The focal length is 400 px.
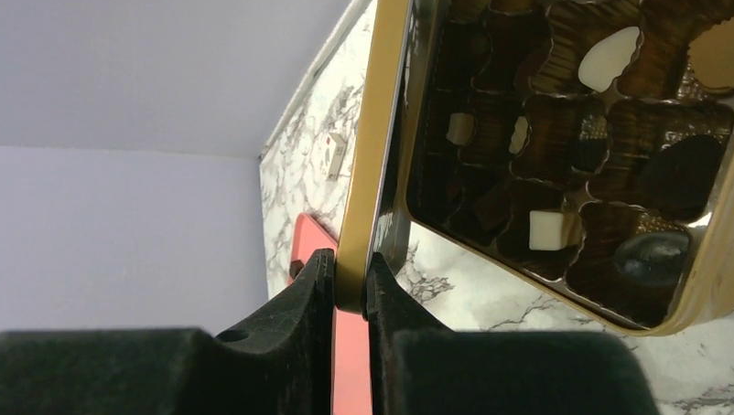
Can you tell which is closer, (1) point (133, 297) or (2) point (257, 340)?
(2) point (257, 340)

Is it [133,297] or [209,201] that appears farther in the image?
[209,201]

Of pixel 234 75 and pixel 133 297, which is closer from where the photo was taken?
pixel 234 75

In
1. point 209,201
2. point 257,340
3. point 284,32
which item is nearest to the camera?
point 257,340

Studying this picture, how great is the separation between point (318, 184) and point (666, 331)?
18.60 inches

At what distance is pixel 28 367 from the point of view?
0.105ft

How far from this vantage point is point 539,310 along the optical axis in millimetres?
255

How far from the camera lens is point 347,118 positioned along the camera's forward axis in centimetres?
49.9

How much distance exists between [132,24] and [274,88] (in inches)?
8.74

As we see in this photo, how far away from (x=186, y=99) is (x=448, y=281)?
21.63 inches

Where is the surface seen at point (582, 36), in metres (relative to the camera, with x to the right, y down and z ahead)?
(0.104, -0.083, 0.190)

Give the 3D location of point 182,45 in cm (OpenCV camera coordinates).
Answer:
(-25.0, -22.0, 53.6)

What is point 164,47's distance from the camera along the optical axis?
534mm

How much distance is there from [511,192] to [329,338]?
0.151 m

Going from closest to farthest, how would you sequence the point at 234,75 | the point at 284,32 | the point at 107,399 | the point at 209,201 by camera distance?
the point at 107,399 < the point at 284,32 < the point at 234,75 < the point at 209,201

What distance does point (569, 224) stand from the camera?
195mm

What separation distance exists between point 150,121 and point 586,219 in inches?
28.78

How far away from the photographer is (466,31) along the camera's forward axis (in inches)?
9.11

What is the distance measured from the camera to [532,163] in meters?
0.213

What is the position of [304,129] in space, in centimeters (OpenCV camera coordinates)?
(-9.9, -12.3, 62.9)

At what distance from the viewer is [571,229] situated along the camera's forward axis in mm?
193

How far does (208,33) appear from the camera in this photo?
0.520 meters
